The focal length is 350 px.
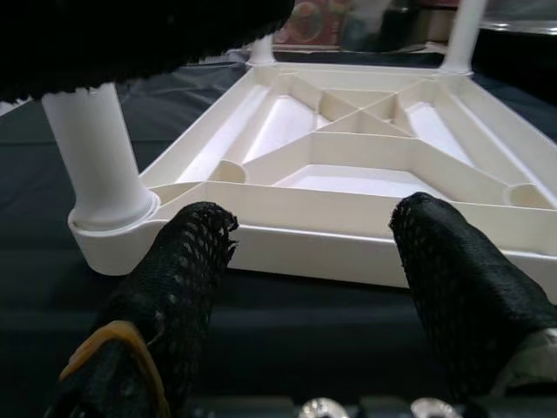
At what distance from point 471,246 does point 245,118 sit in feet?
1.135

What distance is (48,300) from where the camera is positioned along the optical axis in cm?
18.3

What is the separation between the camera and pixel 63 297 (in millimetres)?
186

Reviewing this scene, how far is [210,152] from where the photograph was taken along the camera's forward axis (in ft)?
1.028

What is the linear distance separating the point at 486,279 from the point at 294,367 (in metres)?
0.119

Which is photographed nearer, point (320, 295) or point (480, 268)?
point (480, 268)

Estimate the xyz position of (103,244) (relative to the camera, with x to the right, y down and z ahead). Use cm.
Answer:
(-9.4, 2.3, 18.9)

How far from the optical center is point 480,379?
59 millimetres

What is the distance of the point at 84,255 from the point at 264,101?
31.6cm

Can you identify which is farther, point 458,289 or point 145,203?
point 145,203

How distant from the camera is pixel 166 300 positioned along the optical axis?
0.198 feet

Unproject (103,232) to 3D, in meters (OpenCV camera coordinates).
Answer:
(-0.096, 0.016, 0.192)

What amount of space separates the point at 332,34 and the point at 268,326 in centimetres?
89.0

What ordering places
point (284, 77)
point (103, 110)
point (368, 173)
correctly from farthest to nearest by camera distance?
point (284, 77) > point (368, 173) > point (103, 110)

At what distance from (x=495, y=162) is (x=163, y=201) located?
0.268m

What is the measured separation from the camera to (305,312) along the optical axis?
180 mm

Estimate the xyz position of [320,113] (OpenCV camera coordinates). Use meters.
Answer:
(0.053, -0.110, 0.433)

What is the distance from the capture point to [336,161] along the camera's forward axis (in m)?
0.309

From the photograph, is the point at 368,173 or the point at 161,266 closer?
the point at 161,266

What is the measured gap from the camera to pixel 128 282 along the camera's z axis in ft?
0.207

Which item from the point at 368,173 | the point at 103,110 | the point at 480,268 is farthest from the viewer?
the point at 368,173

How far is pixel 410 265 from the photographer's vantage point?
0.087 metres

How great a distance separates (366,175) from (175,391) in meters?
0.257
